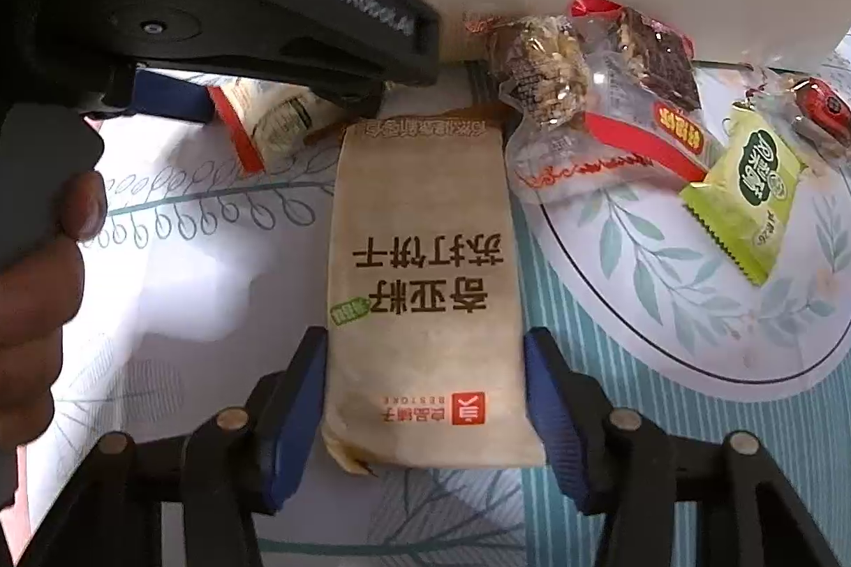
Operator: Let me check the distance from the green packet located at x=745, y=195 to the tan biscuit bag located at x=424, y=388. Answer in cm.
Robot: A string stretched from the green packet located at x=745, y=195 to the tan biscuit bag located at x=424, y=388 would measure 15.1 cm.
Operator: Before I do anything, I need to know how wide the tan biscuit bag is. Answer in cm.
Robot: For the tan biscuit bag, the width is 5.9 cm.
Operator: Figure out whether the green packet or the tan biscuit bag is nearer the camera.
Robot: For the tan biscuit bag versus the green packet, closer to the camera is the tan biscuit bag.
